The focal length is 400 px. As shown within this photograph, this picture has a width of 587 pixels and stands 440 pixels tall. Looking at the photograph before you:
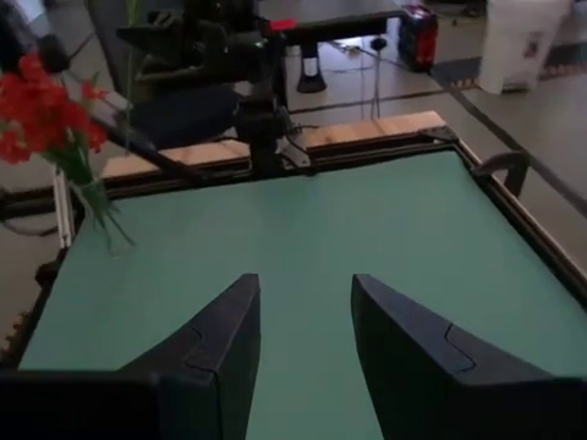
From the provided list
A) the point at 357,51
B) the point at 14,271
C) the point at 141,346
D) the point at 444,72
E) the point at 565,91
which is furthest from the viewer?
the point at 357,51

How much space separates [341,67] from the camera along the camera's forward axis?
3.441 metres

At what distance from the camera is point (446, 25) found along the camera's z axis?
4.010 meters

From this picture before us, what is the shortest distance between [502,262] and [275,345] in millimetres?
335

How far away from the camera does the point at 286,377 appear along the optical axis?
0.463 metres

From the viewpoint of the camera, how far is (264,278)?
57.8cm

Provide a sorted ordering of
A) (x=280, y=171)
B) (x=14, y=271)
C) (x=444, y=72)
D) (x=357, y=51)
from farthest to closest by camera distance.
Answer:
(x=357, y=51) > (x=444, y=72) > (x=14, y=271) > (x=280, y=171)

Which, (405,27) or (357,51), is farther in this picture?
(357,51)

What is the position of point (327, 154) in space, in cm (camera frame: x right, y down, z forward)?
(6.7, -13.2, 80.6)

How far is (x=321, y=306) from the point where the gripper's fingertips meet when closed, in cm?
43.6

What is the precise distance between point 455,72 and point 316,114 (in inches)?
47.52

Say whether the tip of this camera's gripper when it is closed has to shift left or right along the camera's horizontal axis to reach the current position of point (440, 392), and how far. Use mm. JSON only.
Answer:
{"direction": "right", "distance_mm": 18}

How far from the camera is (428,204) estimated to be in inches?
26.35

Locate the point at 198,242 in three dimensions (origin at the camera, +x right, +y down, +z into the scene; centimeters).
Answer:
(-15.6, 3.7, 64.3)

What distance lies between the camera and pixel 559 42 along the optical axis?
11.242 feet

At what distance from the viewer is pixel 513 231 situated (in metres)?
0.610

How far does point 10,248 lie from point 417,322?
2.449 m

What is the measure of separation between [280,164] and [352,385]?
0.439 metres

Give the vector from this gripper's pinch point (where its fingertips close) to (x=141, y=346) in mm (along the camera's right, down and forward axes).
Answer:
(-203, 146, 396)

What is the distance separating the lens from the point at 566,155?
7.286 feet

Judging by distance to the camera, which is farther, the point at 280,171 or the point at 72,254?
the point at 280,171

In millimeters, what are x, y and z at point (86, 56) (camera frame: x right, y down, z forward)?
(-2087, -1644, 3865)

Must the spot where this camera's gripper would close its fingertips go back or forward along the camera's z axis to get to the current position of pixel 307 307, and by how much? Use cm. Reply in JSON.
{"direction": "forward", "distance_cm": 42.6}

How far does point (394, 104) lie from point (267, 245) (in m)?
2.504

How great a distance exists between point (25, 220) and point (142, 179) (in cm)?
25.3

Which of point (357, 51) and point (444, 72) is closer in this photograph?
point (444, 72)

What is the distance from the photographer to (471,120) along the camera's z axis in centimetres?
258.9
